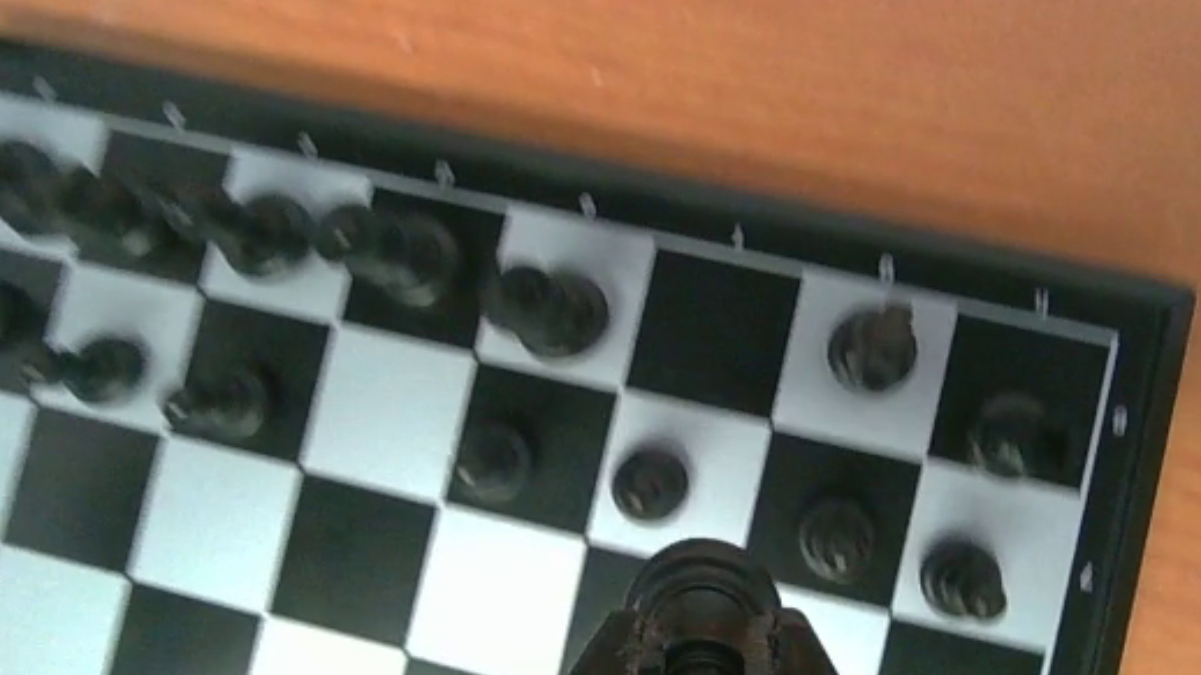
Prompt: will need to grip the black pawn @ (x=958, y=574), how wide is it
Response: The black pawn @ (x=958, y=574) is roughly 1.5 cm across.

